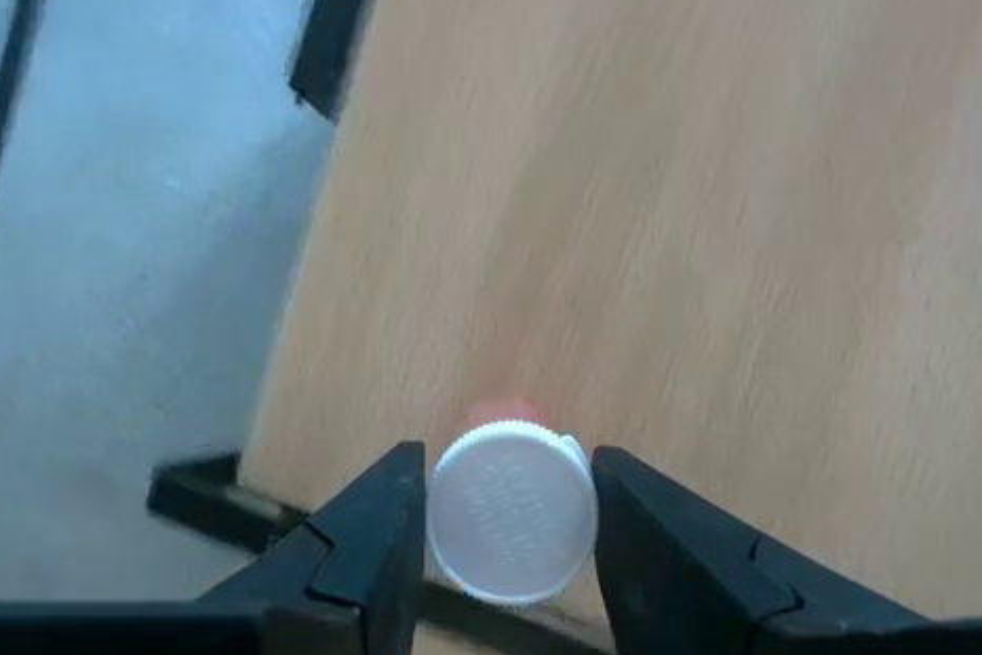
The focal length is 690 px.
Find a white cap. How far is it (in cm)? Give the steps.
Pixel: (511, 487)
Opposite edges: (511, 422), (511, 603)
Apparent size = 603 - 422 = 181 px
Actual size ~ 2.6 cm
Distance = focal length * actual size / apparent size = 690 * 2.6 / 181 = 9.9 cm
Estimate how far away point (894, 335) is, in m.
0.141
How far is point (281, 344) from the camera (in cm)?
16.8
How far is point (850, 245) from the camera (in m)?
0.143
